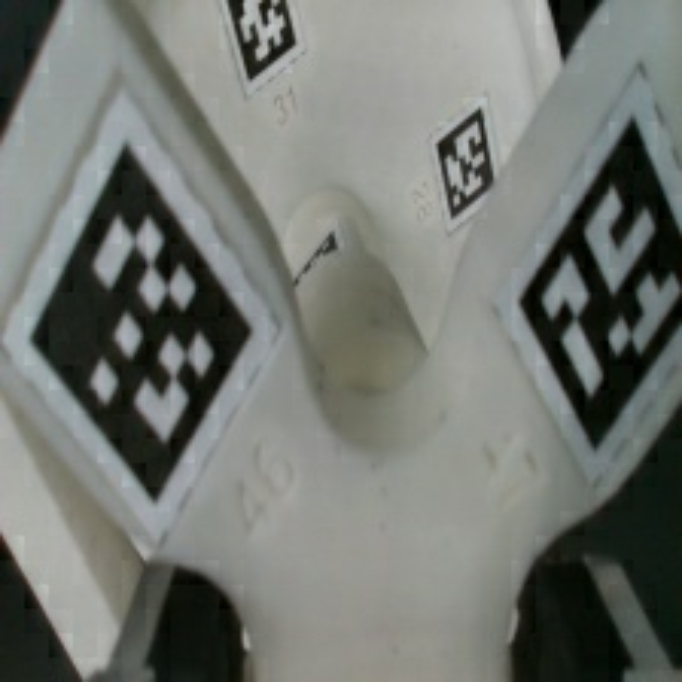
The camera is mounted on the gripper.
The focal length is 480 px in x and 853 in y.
camera proximity point <476, 147> vs point <634, 150> - Point <634, 150>.
point <546, 254> camera depth - 6.3 centimetres.
measured depth of point <260, 50> - 18.1 centimetres.
point <467, 318> range from camera - 6.6 centimetres.
3D distance between point <634, 150> and point <546, 254> - 1.2 centimetres.
point <482, 458> camera depth - 7.0 centimetres.
